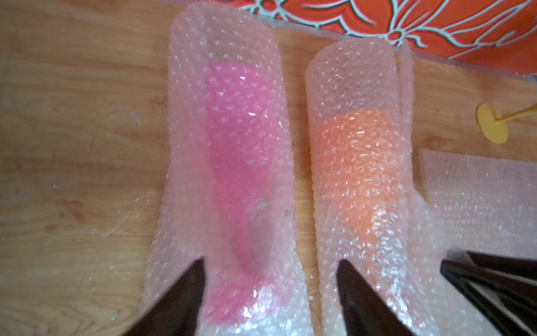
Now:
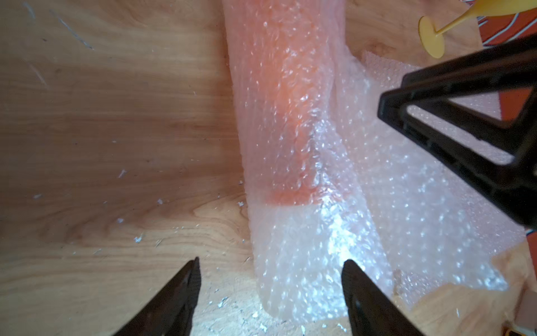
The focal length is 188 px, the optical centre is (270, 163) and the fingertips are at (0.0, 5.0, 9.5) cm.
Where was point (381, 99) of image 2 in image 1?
[443, 264]
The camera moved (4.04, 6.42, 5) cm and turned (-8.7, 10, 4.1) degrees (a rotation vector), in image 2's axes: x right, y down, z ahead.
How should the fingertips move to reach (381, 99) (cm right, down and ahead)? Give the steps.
Same point in image 1: (443, 264)
Lens distortion: small, but non-square pixels can throw off triangulation
Estimated depth ~ 11.3 cm
Right of the camera ~ 6.7 cm
Down from the camera ~ -3.6 cm
From the fingertips = (right, down, depth) - fingertips = (6.7, -3.6, 11.3) - (0.0, 5.0, 9.5) = (6.7, -8.6, 1.8) cm
Between the fingers? no
